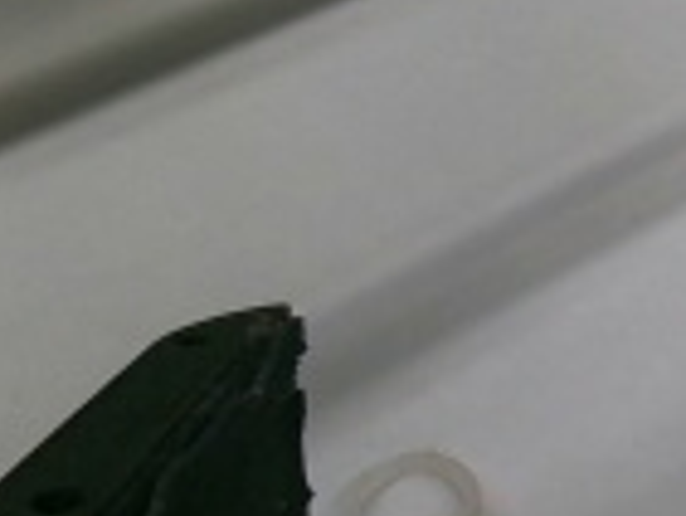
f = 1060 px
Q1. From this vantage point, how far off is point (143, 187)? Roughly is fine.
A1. roughly 0.20 m

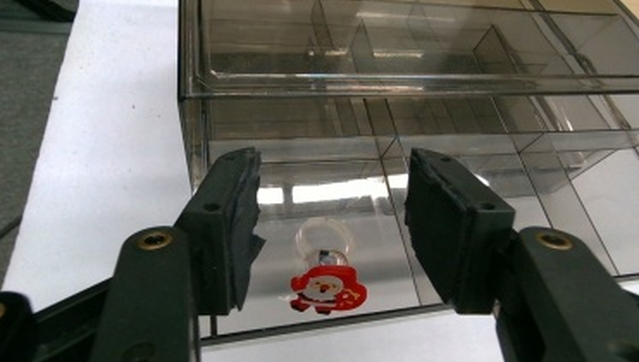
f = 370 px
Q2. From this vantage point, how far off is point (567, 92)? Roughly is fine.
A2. roughly 0.16 m

